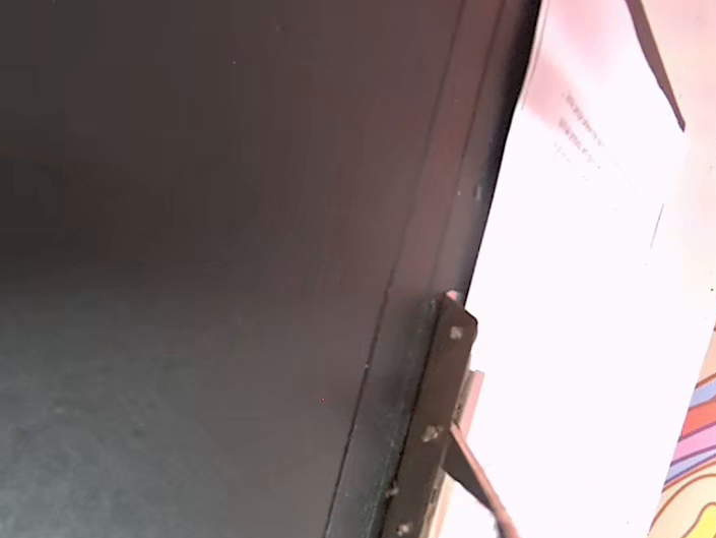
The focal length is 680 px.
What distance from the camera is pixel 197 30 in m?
0.10

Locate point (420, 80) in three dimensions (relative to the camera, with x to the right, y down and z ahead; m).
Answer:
(0.012, -0.035, 0.148)

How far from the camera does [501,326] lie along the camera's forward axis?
21.8 cm

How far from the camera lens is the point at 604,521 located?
0.48m

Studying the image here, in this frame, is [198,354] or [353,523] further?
[353,523]

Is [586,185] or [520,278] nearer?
[520,278]

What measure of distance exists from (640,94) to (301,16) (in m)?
0.21

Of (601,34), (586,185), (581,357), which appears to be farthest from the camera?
(581,357)

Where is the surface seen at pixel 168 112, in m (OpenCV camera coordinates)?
(-0.026, -0.019, 0.094)

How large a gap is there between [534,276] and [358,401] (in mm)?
103

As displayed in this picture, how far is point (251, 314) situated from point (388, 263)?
4.4cm

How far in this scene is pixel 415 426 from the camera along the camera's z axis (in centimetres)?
17.8

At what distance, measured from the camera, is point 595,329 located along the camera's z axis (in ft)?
1.06

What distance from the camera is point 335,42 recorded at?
0.400 ft

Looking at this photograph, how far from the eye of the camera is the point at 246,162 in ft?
0.36

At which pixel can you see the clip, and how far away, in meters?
(420, 490), 0.183 meters

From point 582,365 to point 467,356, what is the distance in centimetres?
15.0

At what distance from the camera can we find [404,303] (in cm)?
16.1
